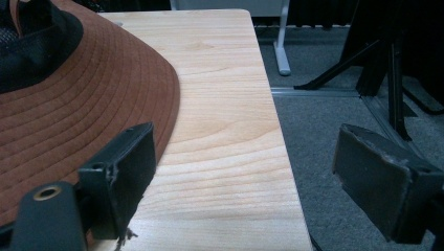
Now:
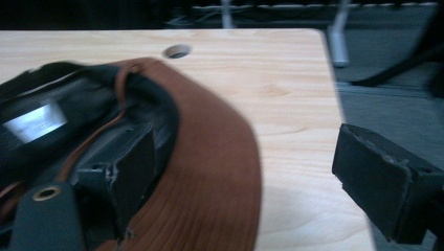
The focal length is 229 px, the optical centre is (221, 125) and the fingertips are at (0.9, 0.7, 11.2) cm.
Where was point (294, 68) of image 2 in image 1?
[222, 32]
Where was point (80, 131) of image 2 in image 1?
out of view
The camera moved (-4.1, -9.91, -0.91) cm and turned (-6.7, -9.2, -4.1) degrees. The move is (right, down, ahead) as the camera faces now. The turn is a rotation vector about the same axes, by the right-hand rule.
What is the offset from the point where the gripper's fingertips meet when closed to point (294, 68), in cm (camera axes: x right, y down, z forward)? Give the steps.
Same point in image 1: (222, 32)
Lens distortion: small
Corrected for the turn = (222, 32) rotated by (6.7, 9.2, 4.1) degrees = (268, -1)
Shift in y = -1 − 68 = -69 px
Pixels from centre = -1 − 125 = -126 px
Depth = (focal length × move down − pixels from centre × move ahead) / shift = (229 × (-9.91) − (-126) × (-0.91)) / (-69) = (-2269.39 − 114.66) / (-69) = -2384.05 / (-69) = 34.6 cm
Right of the camera = (x − centre x) × depth / focal length = (294 − 221) × 34.6 / 229 = 11.0 cm
Down from the camera = (y − centre y) × depth / focal length = (68 − 125) × 34.6 / 229 = -8.6 cm
From the fingertips = (right, down, depth) − fingertips = (11.0, -8.6, 34.6) − (0.9, 0.7, 11.2) = (10.1, -9.3, 23.4) cm
Between the fingers? no
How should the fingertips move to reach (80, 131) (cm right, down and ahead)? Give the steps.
Same point in image 1: out of view, so can't triangulate
Depth ≈ 24.6 cm
Right of the camera ≈ -15.4 cm
Down from the camera ≈ 0.6 cm
From the fingertips = (right, down, depth) − fingertips = (-15.4, 0.6, 24.6) − (0.9, 0.7, 11.2) = (-16.3, -0.1, 13.4) cm
Between the fingers? no
